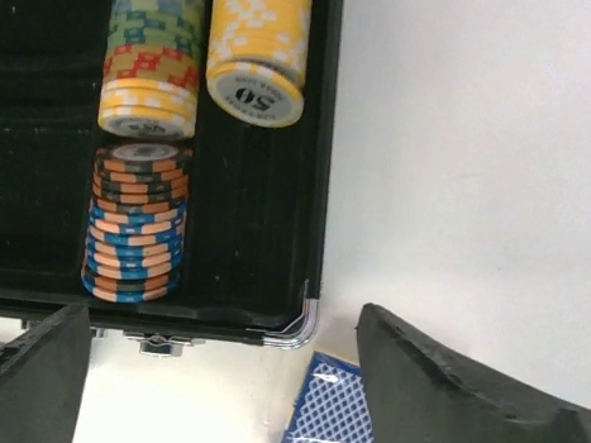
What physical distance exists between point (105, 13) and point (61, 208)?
94 millimetres

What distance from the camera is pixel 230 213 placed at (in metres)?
0.233

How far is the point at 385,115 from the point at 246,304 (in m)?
0.105

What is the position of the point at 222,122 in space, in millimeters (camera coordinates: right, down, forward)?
(-32, -43, 236)

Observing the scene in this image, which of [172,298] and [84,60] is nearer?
[172,298]

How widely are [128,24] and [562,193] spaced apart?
187 mm

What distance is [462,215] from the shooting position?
0.780ft

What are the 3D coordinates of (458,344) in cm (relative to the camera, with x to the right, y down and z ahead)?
(6.6, 5.1, 23.0)

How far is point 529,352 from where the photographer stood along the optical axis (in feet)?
0.750

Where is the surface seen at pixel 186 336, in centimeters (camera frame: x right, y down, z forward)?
(-4.1, 4.3, 19.8)

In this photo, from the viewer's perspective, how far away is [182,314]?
0.648 ft

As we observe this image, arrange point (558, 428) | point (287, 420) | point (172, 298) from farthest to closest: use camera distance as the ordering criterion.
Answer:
1. point (287, 420)
2. point (172, 298)
3. point (558, 428)

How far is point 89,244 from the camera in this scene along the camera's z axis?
208mm

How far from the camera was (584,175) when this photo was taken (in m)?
0.237

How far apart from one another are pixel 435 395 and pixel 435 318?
14.2 centimetres

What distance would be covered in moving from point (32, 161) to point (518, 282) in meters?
0.219

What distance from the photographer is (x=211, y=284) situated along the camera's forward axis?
0.215 metres

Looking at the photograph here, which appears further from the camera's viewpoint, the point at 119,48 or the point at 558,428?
the point at 119,48

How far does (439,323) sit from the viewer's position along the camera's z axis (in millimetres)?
232

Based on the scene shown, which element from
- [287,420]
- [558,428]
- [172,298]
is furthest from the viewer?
[287,420]

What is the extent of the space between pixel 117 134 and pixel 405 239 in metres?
0.127

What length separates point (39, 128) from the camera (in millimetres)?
243

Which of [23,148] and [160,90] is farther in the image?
[23,148]
